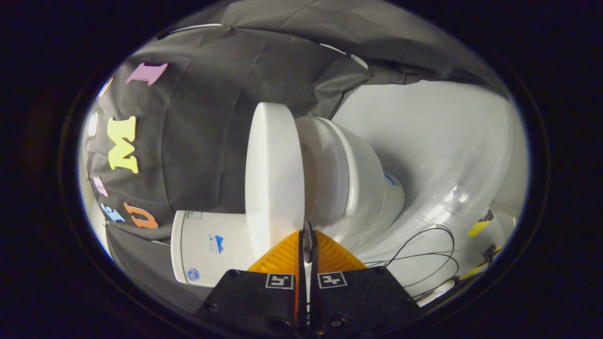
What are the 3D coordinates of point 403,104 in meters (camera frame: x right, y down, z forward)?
(0.438, -0.347, 0.507)

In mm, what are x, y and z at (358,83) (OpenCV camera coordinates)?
(325, -631, 743)

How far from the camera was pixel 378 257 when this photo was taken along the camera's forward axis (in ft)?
1.484

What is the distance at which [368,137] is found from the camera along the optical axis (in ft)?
2.237

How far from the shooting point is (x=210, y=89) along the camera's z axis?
0.566 metres

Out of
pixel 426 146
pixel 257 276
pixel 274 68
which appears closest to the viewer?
pixel 257 276

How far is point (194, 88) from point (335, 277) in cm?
94.2

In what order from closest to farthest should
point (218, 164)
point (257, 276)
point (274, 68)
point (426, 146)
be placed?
point (257, 276)
point (426, 146)
point (274, 68)
point (218, 164)

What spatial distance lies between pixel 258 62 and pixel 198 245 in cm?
95.3

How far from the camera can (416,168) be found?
1.451 feet

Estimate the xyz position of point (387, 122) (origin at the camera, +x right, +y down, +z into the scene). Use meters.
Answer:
(0.373, -0.260, 0.586)

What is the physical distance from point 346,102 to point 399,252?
0.988 meters

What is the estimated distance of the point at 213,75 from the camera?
51.4 centimetres

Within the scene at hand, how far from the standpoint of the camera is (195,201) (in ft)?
2.803

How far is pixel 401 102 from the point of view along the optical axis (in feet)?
1.696

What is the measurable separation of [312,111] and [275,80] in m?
0.351

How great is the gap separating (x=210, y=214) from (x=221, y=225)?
0.242 ft

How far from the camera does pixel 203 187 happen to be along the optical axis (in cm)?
85.1

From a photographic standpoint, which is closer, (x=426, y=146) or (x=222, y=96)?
(x=426, y=146)

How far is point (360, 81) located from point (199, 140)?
104.1 centimetres

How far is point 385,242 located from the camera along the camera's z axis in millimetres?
460

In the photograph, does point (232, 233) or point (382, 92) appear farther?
point (382, 92)
